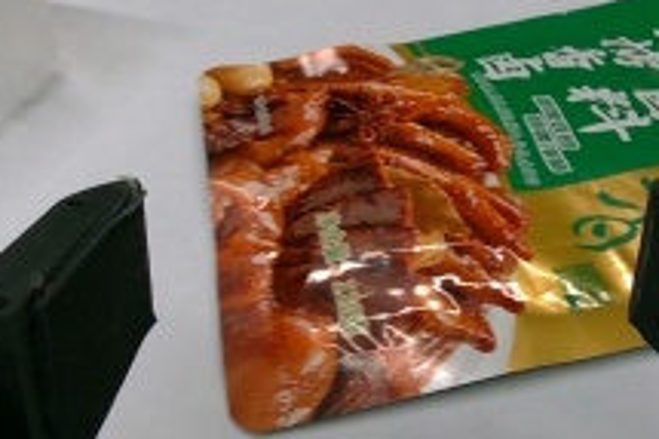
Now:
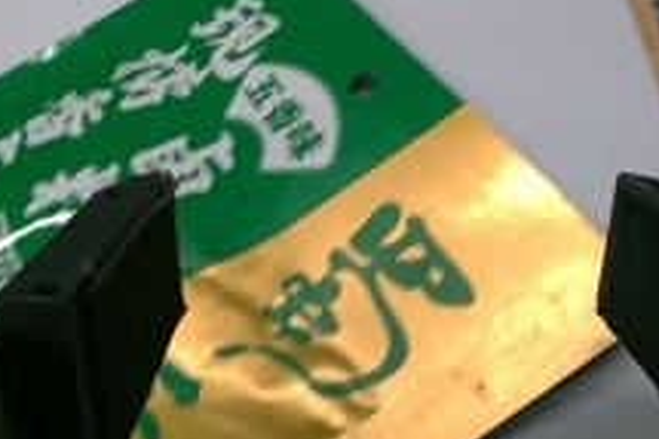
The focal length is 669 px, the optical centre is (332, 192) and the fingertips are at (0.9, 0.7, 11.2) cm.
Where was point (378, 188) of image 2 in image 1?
out of view
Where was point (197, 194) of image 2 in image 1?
out of view
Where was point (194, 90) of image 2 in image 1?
out of view
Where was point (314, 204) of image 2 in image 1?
out of view
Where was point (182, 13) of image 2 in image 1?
[645, 21]
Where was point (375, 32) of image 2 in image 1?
out of view
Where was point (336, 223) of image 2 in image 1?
out of view
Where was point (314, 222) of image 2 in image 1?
out of view
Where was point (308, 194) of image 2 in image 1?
out of view
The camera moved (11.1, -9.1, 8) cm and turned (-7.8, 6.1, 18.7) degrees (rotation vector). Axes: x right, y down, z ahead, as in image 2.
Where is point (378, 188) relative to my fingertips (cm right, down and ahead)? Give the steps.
Same point in image 1: out of view, so can't triangulate
Estimated depth ≈ 14.6 cm
Right of the camera = (x - centre x) × depth / focal length = (378 - 332) × 14.6 / 669 = 1.0 cm
Down from the camera = (y - centre y) × depth / focal length = (188 - 192) × 14.6 / 669 = -0.1 cm
Offset = (right, down, depth) - fingertips = (1.0, -0.1, 14.6) - (0.9, 0.7, 11.2) = (0.1, -0.8, 3.4) cm
Between the fingers? no
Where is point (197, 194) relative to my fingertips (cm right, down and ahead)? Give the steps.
Same point in image 1: out of view, so can't triangulate
Estimated depth ≈ 15.7 cm
Right of the camera = (x - centre x) × depth / focal length = (197 - 332) × 15.7 / 669 = -3.2 cm
Down from the camera = (y - centre y) × depth / focal length = (194 - 192) × 15.7 / 669 = 0.0 cm
Offset = (right, down, depth) - fingertips = (-3.2, 0.0, 15.7) - (0.9, 0.7, 11.2) = (-4.1, -0.7, 4.5) cm
Between the fingers? no
